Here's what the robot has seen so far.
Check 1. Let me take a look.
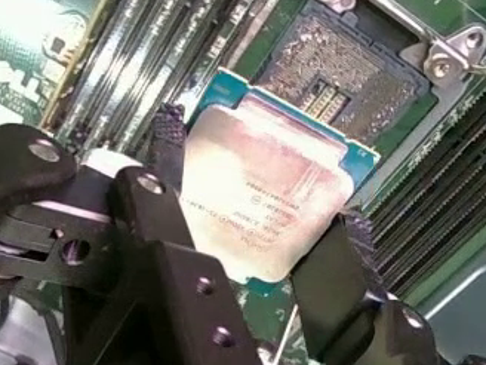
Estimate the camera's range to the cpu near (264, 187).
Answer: ~14.4 cm.
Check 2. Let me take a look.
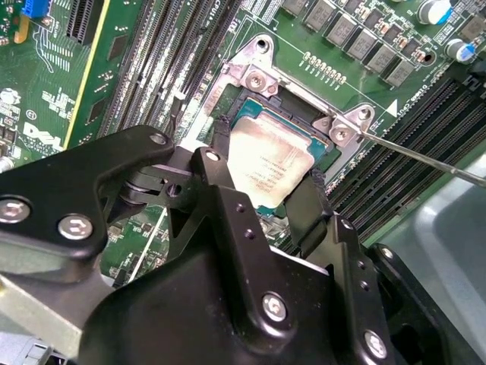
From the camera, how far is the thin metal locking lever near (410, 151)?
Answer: ~14.3 cm.
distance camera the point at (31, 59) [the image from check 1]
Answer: ~20.7 cm.
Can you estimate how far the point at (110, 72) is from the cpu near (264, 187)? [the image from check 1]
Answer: ~8.8 cm.
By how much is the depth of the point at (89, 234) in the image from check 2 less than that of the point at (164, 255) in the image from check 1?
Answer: 2.4 cm.
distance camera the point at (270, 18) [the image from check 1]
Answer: ~19.8 cm.
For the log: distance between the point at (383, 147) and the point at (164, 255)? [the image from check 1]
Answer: ~14.9 cm.
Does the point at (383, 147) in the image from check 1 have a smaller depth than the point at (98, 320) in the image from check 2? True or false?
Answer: False.
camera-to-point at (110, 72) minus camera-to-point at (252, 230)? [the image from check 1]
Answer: ~5.4 cm.
